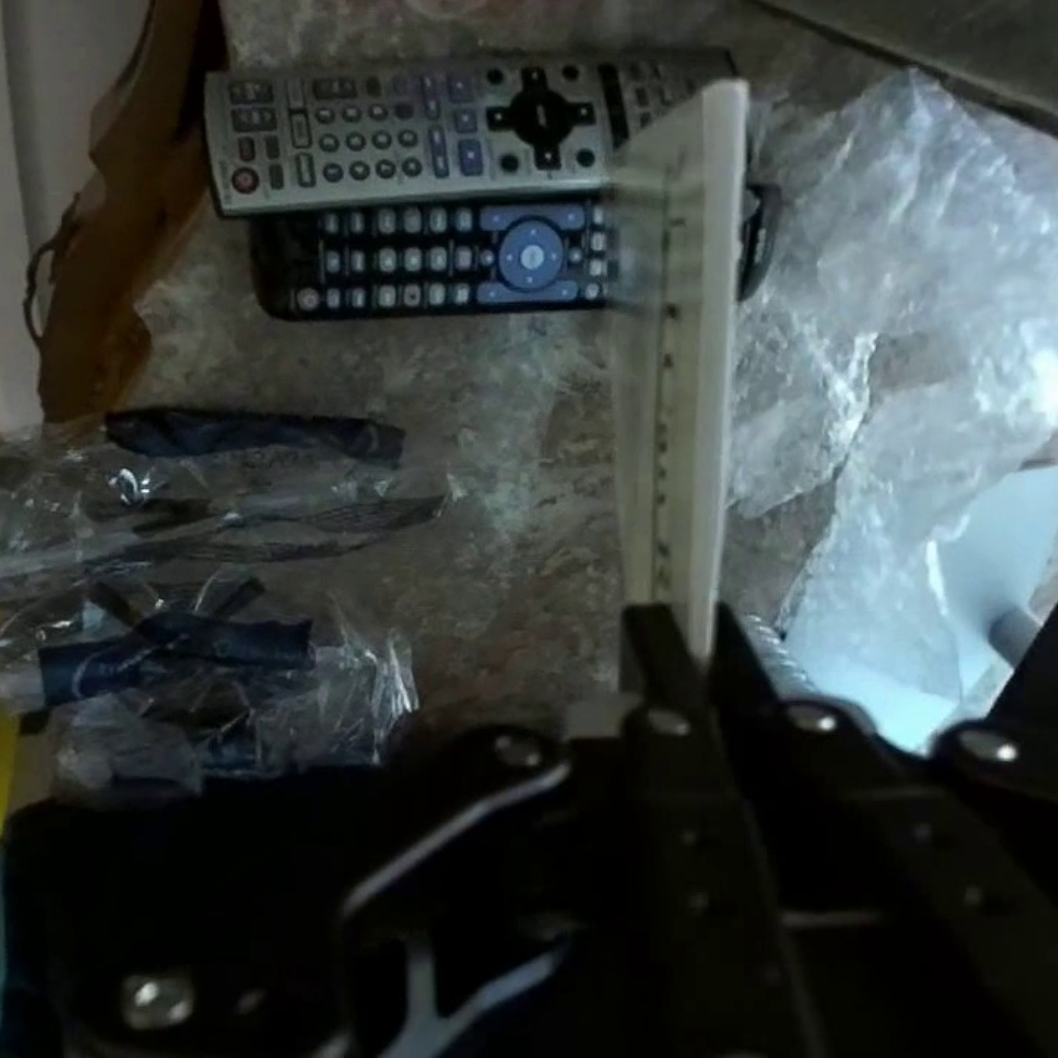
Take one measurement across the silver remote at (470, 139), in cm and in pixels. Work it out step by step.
True size ≈ 4.9 cm
Edges: (466, 59), (474, 199)
Size in pixels = √((474 − 466)² + (199 − 59)²) = 140 px
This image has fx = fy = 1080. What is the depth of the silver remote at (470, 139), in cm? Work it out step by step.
Distance from the camera = focal length × true size / size in pixels = 1080 × 4.9 / 140 = 37.8 cm
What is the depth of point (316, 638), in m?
0.462
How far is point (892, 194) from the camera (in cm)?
44.2
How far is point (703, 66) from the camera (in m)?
0.390
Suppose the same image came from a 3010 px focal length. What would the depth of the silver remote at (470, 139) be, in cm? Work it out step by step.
Distance from the camera = focal length × true size / size in pixels = 3010 × 4.9 / 140 = 105.4 cm
